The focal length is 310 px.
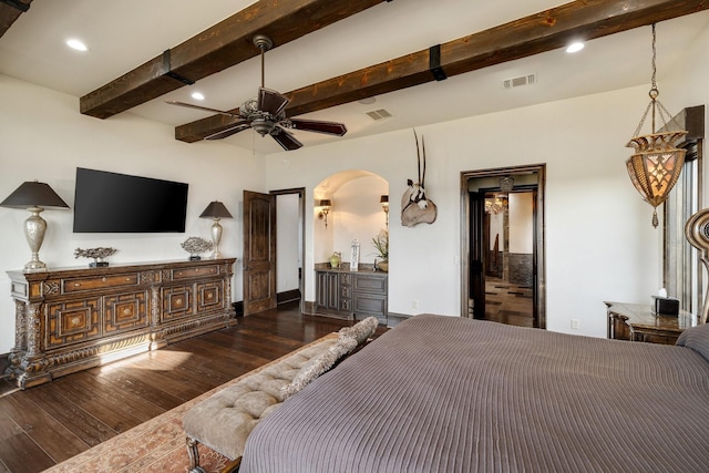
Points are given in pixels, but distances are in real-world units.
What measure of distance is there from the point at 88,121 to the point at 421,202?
4356 mm

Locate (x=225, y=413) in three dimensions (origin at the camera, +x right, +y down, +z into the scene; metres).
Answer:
(-0.68, 0.94, 1.66)

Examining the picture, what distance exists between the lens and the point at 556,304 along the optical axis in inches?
151

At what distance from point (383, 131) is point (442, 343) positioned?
379cm

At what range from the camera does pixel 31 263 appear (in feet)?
10.5

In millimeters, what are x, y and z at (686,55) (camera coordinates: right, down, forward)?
(2891, -1573, 2729)

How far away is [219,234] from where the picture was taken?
5145 mm

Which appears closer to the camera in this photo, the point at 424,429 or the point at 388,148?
the point at 424,429

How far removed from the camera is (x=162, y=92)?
320cm

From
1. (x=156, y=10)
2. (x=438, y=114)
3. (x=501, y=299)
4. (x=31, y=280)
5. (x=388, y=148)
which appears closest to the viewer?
(x=156, y=10)

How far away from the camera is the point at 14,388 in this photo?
297 cm

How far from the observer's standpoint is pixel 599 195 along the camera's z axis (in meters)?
3.63

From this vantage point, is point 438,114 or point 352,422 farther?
point 438,114

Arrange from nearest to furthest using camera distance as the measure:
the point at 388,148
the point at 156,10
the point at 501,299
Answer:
the point at 156,10, the point at 388,148, the point at 501,299

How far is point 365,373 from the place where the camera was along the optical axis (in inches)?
59.7

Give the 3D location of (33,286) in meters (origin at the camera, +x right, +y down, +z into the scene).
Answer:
(-3.09, 0.48, 3.02)

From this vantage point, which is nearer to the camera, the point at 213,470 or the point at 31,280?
the point at 213,470

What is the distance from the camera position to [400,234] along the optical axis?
4895 millimetres

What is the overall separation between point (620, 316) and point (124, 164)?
18.9ft

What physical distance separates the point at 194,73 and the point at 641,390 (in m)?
3.70

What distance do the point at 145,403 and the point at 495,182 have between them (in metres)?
5.02

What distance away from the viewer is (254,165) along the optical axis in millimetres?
6020

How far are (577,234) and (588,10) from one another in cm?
244
